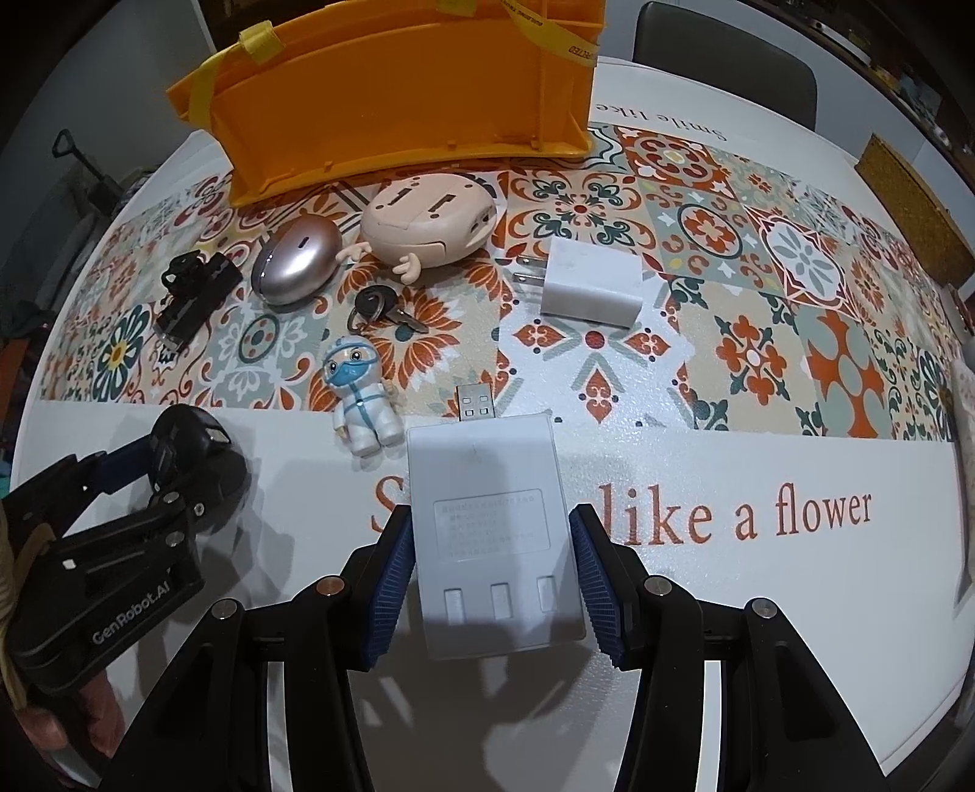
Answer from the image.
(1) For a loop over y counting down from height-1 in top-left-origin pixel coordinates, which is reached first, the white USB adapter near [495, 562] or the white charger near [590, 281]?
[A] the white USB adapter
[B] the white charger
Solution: [A] the white USB adapter
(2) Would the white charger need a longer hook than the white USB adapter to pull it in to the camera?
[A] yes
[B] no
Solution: [A] yes
